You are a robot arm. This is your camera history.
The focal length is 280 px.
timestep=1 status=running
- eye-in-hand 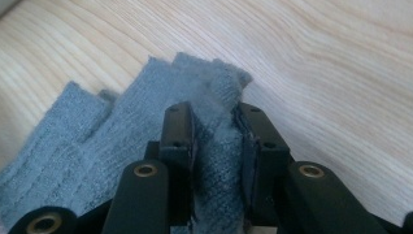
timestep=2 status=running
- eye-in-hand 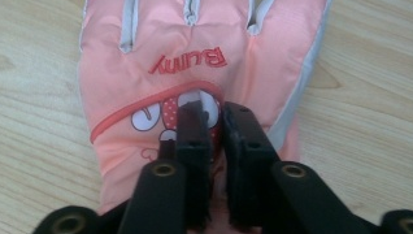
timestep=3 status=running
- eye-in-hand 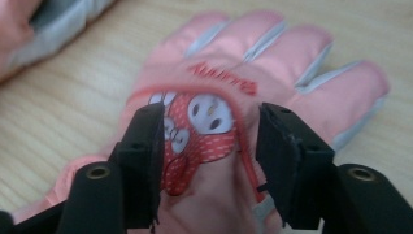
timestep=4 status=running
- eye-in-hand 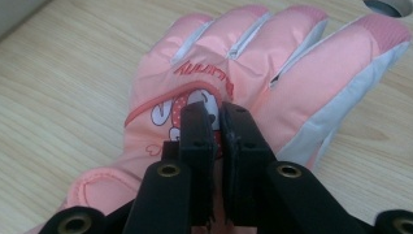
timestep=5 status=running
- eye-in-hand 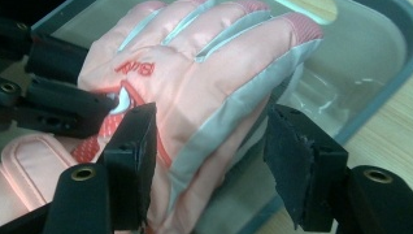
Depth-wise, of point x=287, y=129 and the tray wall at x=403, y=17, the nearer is point x=287, y=129.
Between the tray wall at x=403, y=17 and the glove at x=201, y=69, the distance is 113 mm.
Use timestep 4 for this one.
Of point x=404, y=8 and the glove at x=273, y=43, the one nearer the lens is the glove at x=273, y=43.
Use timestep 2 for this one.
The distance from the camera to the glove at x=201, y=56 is 103 mm.
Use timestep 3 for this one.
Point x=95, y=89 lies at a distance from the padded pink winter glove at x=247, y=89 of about 94 mm.
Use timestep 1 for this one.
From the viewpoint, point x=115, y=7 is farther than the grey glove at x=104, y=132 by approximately 57 mm.
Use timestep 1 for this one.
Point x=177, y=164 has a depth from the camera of 77 mm.
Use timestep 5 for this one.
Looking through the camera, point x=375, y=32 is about 168 mm away.
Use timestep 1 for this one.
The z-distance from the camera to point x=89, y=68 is 166 mm.
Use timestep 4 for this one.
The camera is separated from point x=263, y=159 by 79 mm.
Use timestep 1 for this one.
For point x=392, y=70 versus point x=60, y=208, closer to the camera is point x=60, y=208.
